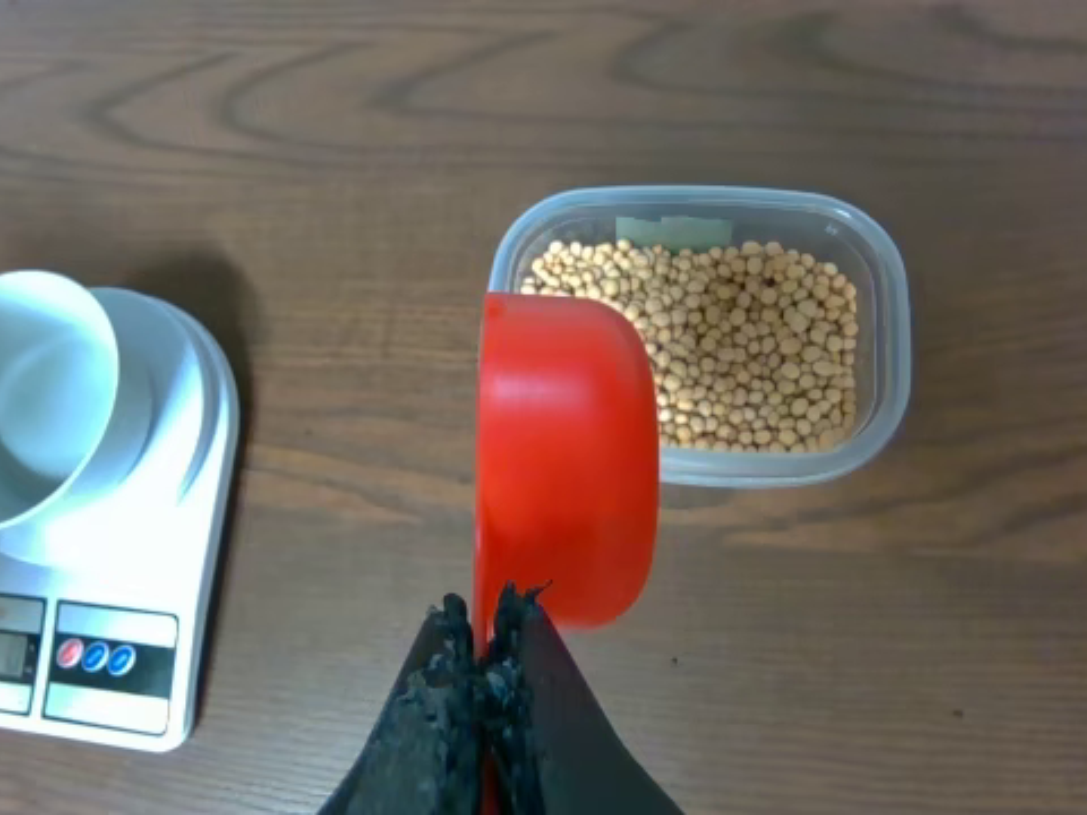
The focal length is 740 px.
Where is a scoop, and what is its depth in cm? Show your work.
Location: (569, 397)
Edges: (479, 470), (658, 475)
Apparent span = sqrt((658 - 479)^2 + (475 - 470)^2) = 179 px
Physical span ≈ 2.7 cm
Distance from the camera = focal length * physical span / apparent span = 740 * 2.7 / 179 = 11.2 cm
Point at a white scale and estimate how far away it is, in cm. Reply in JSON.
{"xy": [66, 598], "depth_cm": 35.7}
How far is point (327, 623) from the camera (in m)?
0.35
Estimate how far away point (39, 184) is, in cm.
46.3
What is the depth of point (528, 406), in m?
0.10
